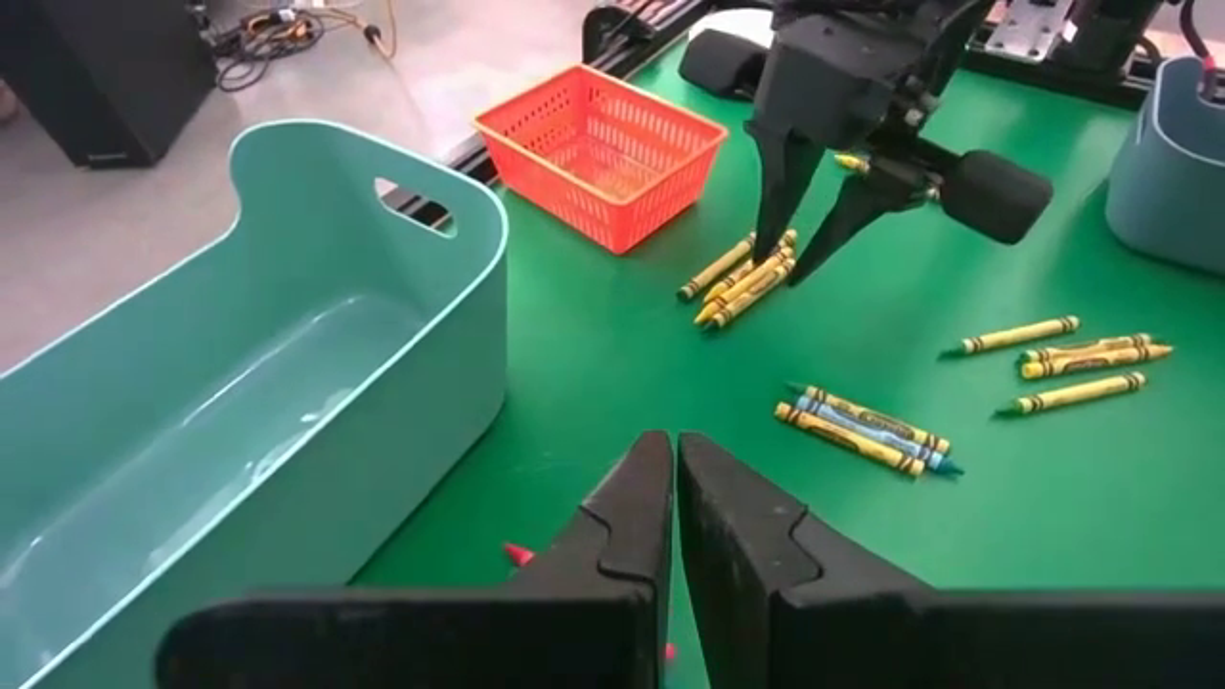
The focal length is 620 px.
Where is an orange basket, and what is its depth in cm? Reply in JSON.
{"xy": [601, 152], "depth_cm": 50.2}
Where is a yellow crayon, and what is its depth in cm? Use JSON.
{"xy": [801, 420], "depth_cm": 33.6}
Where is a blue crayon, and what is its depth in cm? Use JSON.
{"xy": [938, 466], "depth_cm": 31.8}
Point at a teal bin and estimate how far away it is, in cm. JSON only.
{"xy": [236, 427], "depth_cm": 34.3}
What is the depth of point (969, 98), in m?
0.548
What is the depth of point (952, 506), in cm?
30.8
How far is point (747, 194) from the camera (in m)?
0.469
